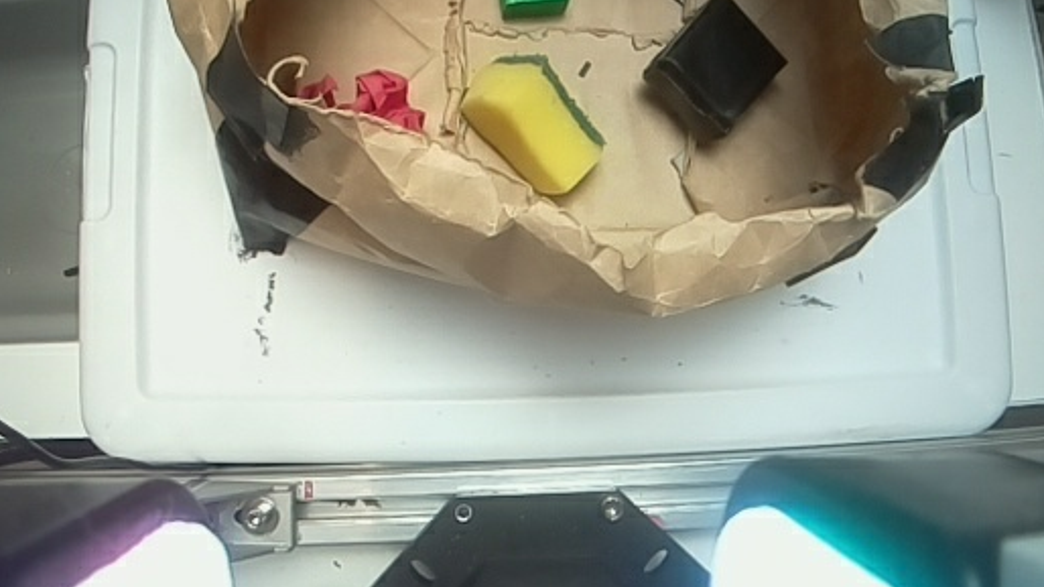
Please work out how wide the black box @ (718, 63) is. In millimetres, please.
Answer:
~50mm
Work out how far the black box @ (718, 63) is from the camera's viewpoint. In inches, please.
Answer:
~10.6in
